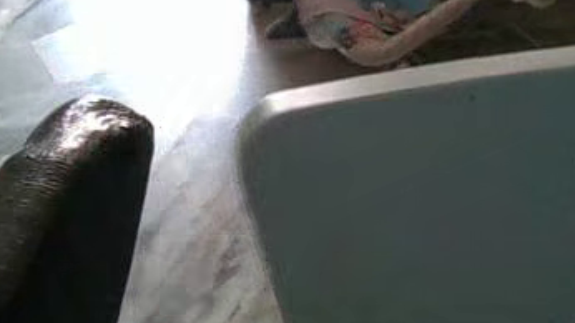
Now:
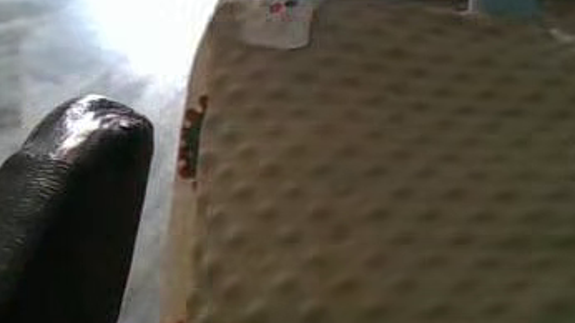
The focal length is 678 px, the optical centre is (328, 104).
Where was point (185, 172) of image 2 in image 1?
out of view
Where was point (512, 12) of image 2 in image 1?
out of view
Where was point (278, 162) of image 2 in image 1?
out of view
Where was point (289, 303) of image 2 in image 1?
out of view
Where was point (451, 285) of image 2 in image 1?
out of view
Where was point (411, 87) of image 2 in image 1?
out of view
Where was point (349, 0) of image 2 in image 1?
out of view
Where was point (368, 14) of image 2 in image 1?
out of view
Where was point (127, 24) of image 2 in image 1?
hidden
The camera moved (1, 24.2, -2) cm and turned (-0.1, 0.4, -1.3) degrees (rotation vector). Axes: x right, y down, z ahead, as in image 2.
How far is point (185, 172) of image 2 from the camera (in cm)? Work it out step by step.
Match in image 1: out of view, so can't triangulate
Estimated depth ~ 40.6 cm
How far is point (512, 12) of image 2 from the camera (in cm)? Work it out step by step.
Match in image 1: out of view, so can't triangulate
Estimated depth ~ 48.9 cm
